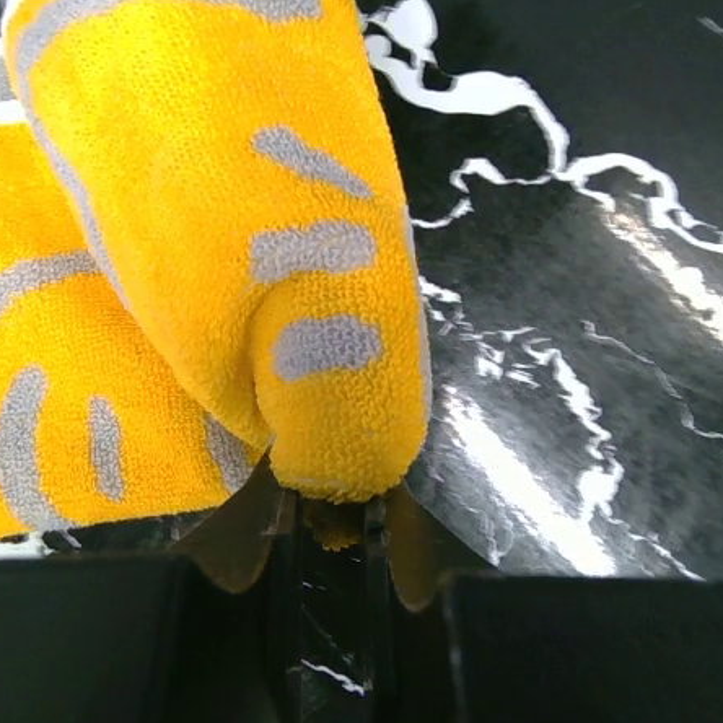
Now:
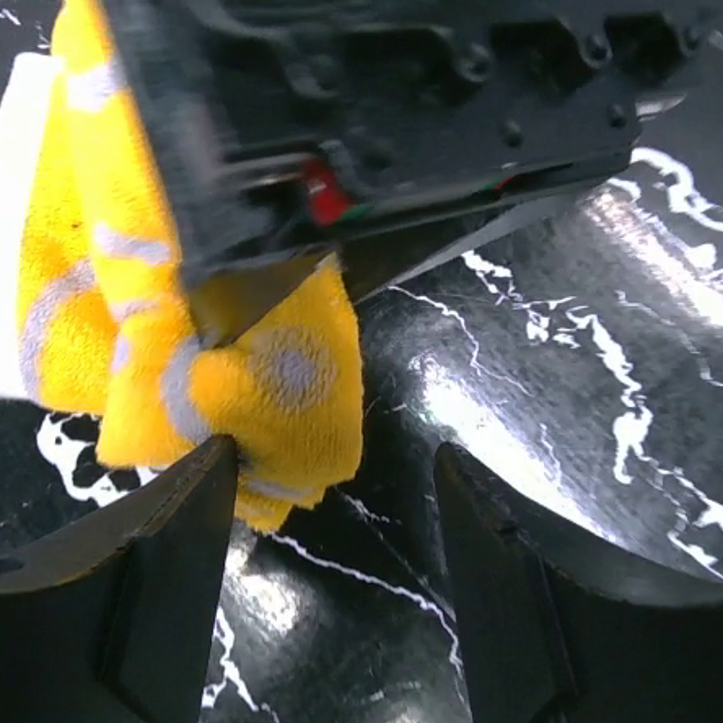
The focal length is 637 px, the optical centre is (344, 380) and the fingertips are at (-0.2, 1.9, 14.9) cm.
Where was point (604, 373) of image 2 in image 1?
[568, 419]
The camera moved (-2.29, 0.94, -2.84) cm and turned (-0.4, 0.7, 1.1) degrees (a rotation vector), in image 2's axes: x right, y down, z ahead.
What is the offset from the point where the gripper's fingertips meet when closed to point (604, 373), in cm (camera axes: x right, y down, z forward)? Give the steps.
Match in image 1: (568, 419)
Lens distortion: small
With the camera's turn undone = (568, 419) rotated by (0.4, -0.7, -1.1) degrees = (560, 410)
Shift in x = 560 − 604 = -44 px
Pixels from centre = 560 − 344 = 216 px
Depth = (focal length × move right − pixels from centre × move ahead) / shift = (637 × (-2.29) − 216 × (-2.84)) / (-44) = (-1458.73 − (-613.44)) / (-44) = -845.29 / (-44) = 19.2 cm
Right of the camera = (x − centre x) × depth / focal length = (604 − 344) × 19.2 / 637 = 7.8 cm
Down from the camera = (y − centre y) × depth / focal length = (373 − 380) × 19.2 / 637 = -0.2 cm
Offset = (right, down, depth) − fingertips = (7.8, -0.2, 19.2) − (-0.2, 1.9, 14.9) = (8.0, -2.1, 4.3) cm
Would closing now pinch that exact spot? no
